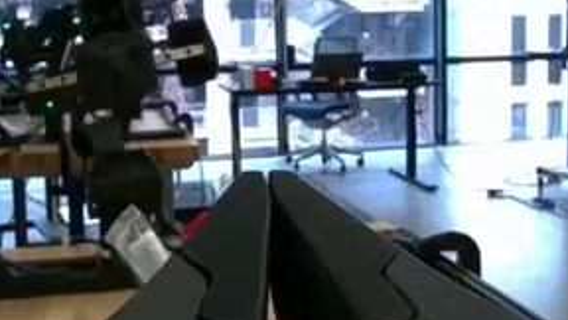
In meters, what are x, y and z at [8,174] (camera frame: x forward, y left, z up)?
(1.640, 0.724, -0.040)

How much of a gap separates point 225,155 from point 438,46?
75.41 inches

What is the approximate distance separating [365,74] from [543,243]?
186.8 cm

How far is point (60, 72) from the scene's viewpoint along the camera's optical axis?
0.573m

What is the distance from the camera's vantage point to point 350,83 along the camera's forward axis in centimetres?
455.9

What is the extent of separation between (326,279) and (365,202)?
3994mm

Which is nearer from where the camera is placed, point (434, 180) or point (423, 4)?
point (434, 180)

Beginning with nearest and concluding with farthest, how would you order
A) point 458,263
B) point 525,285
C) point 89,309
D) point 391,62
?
point 89,309
point 458,263
point 525,285
point 391,62

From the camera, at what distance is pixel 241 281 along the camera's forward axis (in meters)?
0.070

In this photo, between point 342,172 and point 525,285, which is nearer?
point 525,285

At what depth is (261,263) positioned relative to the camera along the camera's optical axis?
0.075 meters

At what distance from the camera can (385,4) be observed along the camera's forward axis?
5046mm

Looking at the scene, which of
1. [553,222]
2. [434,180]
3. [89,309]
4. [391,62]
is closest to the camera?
[89,309]

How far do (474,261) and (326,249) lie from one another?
30.47 inches

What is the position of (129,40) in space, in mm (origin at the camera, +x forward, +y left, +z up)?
(547, 136, 104)

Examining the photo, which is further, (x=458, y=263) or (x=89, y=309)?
(x=458, y=263)

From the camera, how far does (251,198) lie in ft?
0.311

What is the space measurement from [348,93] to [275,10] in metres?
0.847

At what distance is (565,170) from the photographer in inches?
162.35

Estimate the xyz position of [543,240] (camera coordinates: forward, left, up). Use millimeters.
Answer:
(3392, -1272, -385)

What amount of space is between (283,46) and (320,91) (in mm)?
600

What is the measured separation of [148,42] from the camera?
22.34 inches

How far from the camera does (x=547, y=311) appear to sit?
260.8 centimetres
